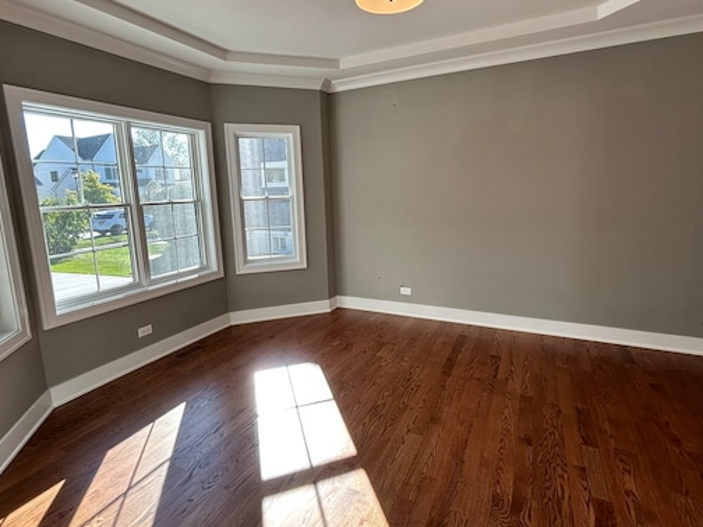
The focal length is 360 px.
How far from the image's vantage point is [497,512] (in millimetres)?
1727

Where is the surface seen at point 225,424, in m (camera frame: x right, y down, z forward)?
(-0.82, 1.03, 2.41)

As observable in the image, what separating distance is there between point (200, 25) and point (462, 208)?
2.85 meters

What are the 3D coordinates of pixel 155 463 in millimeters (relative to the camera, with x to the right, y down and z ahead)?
(-1094, 1110, 2095)

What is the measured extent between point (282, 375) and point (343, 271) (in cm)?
182

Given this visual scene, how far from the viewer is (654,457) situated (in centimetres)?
200

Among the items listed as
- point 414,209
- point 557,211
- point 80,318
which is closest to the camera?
point 80,318

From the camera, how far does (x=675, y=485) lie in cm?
182

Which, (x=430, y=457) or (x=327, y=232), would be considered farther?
(x=327, y=232)

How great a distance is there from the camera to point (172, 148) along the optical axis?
342 cm

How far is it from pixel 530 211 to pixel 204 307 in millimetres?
3402

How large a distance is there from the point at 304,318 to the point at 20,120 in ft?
9.69

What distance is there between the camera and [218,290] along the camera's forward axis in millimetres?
3925

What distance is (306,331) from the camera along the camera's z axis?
12.7ft

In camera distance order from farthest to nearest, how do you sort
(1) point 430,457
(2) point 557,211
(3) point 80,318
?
1. (2) point 557,211
2. (3) point 80,318
3. (1) point 430,457

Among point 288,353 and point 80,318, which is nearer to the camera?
point 80,318

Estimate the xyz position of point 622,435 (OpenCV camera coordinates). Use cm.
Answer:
(160, 101, 218)

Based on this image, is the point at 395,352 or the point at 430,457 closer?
the point at 430,457

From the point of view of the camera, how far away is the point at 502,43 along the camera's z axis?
2964 millimetres

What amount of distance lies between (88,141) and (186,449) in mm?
2370

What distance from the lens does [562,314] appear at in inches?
138

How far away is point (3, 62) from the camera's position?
7.29 ft

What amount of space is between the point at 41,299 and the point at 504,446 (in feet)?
10.3
